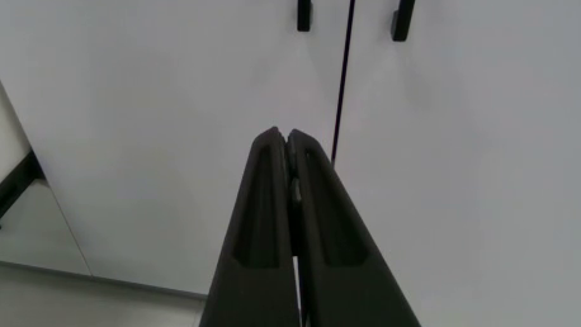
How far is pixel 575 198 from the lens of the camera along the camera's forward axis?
1.500 feet

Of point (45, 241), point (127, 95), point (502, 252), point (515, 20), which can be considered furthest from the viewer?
point (45, 241)

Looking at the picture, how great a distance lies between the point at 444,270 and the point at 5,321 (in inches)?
29.84

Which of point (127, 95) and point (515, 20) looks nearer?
point (515, 20)

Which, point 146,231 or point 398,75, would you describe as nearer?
point 398,75

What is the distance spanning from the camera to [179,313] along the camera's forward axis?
0.73 meters

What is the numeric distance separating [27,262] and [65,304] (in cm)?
10.5

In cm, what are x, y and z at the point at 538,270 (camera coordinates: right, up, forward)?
(30.9, -13.5, 54.3)

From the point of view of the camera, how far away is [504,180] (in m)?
0.45

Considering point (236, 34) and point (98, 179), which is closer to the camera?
point (236, 34)

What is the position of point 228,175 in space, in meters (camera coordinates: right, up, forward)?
(-0.076, -0.015, 0.497)

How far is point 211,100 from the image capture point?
427mm

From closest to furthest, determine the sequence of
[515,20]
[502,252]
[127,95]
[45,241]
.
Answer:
[515,20] → [127,95] → [502,252] → [45,241]

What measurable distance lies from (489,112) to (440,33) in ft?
0.32

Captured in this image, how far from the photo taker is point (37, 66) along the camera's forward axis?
0.42 metres

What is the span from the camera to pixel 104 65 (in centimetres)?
41.2

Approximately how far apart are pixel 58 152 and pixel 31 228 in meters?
0.22

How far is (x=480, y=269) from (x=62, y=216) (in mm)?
601

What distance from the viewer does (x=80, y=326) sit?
71.2 cm

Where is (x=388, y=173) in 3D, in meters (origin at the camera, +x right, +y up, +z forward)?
(0.106, -0.011, 0.464)

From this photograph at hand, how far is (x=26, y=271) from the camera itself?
77.7cm

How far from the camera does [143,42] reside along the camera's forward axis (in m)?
0.39
